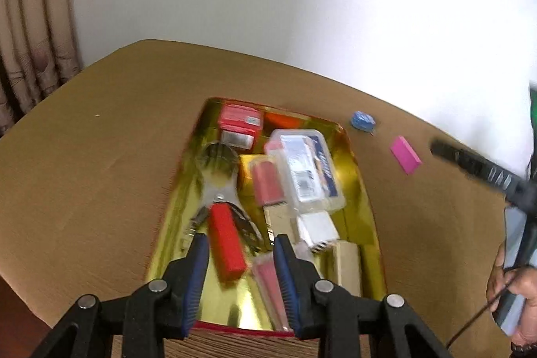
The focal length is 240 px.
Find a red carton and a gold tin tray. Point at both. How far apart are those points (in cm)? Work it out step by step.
Red carton: pixel (239, 122), depth ≈ 27.5 cm
Gold tin tray: pixel (236, 305), depth ≈ 18.2 cm
Offset in the image plane ≈ 16.8 cm
Depth offset = 27.5 - 18.2 = 9.3 cm
Distance = √(offset in the image plane² + depth offset²) = √(16.8² + 9.3²) = 19.2 cm
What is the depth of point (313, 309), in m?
0.07
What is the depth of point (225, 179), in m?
0.27
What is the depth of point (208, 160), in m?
0.28
